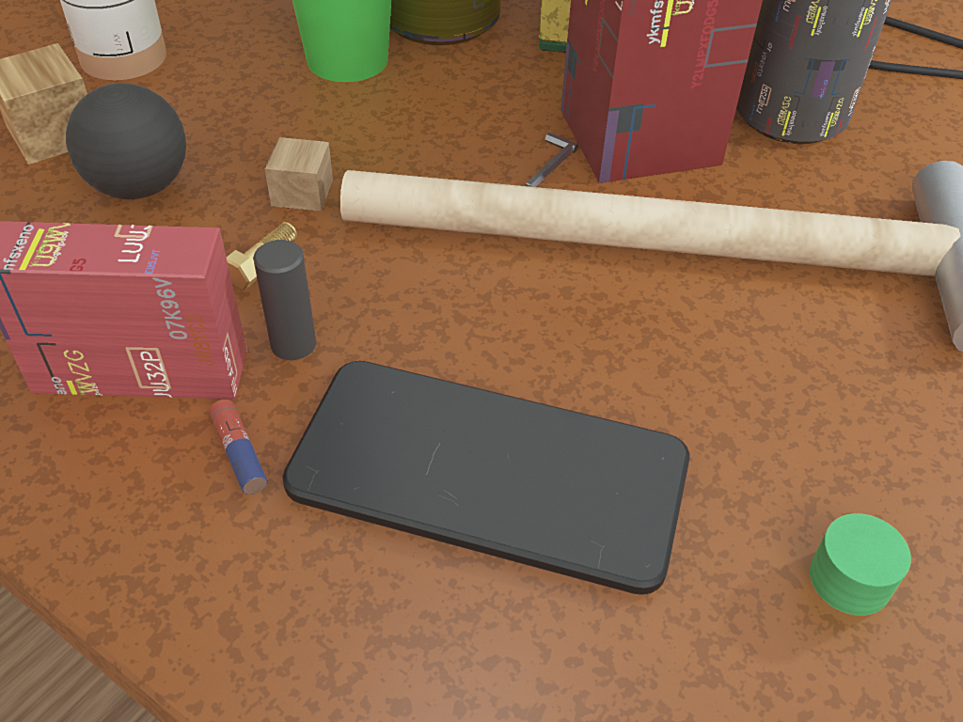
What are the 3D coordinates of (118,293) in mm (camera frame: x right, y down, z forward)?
(-138, -26, 382)

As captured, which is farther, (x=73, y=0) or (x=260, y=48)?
(x=260, y=48)

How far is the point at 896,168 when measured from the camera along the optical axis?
1.793 ft

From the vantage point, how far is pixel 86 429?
1.363ft

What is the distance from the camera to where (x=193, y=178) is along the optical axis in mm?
528

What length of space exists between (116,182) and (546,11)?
0.897 ft

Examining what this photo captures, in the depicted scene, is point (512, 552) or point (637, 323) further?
point (637, 323)

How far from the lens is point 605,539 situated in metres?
0.38

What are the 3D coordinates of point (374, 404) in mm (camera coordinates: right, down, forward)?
(-44, 18, 417)

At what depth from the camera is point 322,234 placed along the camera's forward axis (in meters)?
0.50

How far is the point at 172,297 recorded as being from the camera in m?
0.38

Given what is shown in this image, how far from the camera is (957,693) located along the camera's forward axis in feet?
1.14

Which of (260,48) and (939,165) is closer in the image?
(939,165)

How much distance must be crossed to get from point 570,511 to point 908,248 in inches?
8.59

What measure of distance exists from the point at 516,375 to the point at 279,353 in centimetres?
10.4

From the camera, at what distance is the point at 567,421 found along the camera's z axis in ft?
1.35

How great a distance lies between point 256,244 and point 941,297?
32.2 centimetres
